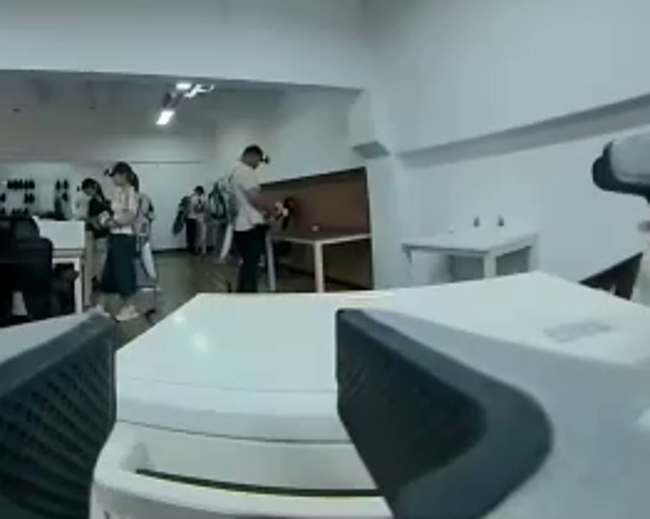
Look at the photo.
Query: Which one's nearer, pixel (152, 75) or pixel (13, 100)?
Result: pixel (152, 75)
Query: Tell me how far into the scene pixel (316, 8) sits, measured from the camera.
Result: 302 centimetres
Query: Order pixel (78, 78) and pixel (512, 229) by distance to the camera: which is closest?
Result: pixel (78, 78)
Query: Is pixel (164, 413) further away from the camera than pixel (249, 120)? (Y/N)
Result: N
